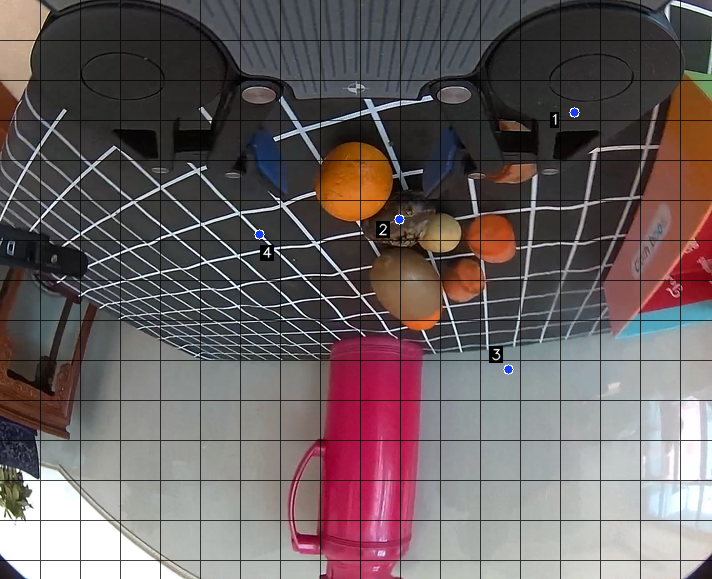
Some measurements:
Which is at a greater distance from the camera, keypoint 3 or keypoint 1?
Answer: keypoint 3
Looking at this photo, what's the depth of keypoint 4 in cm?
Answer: 24.1
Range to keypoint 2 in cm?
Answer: 16.8
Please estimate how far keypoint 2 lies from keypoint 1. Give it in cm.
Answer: 11.4
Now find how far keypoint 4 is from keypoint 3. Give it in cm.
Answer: 40.6
